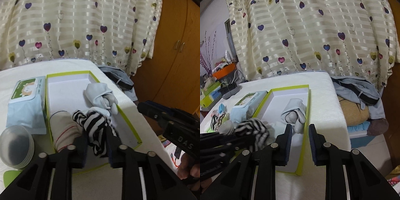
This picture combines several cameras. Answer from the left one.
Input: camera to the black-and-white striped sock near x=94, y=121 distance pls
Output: About 108 mm
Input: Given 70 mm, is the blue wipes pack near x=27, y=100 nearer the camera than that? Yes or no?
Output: No
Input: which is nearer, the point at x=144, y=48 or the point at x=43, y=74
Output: The point at x=43, y=74
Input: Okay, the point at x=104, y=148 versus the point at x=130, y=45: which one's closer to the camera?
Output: The point at x=104, y=148
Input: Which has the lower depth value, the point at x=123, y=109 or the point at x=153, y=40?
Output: The point at x=123, y=109
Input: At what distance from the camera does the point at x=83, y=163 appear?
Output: About 63 mm
